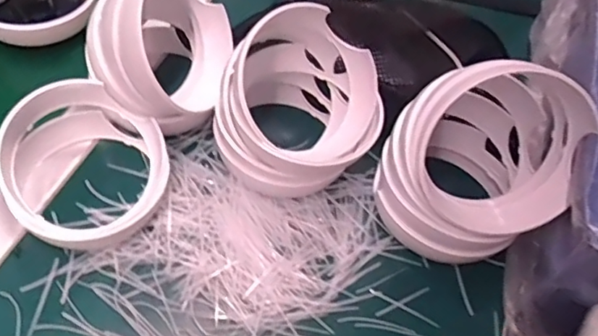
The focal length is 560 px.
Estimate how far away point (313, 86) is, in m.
0.386
